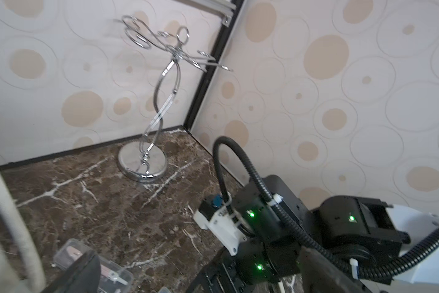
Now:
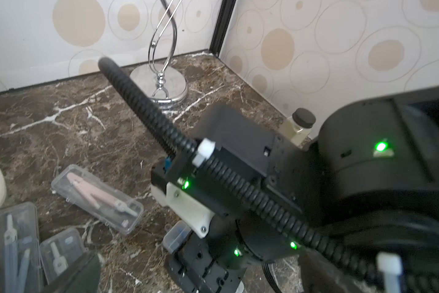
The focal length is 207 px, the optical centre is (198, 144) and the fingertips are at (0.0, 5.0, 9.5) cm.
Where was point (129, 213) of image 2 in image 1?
[120, 282]
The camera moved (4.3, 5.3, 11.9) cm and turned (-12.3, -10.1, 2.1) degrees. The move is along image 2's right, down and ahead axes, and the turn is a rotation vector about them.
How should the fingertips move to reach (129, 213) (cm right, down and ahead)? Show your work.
Match in image 1: (120, 282)
Lens distortion: small
Corrected for the turn = (120, 282) rotated by (12.3, 10.1, -2.1) degrees = (169, 222)
Parallax in x = 169 - 129 = 40 px
Pixels from centre = 169 - 198 = -29 px
Depth = (focal length * move right - pixels from centre * move ahead) / parallax = (207 * 4.3 - (-29) * 11.9) / 40 = (890.1 - (-345.1)) / 40 = 1235.2 / 40 = 30.9 cm
Right of the camera: about -10.4 cm
Down from the camera: about 9.7 cm
From the fingertips = (right, down, depth) - fingertips = (-10.4, 9.7, 30.9) - (0.0, 5.0, 9.5) = (-10.4, 4.7, 21.4) cm
Between the fingers? no
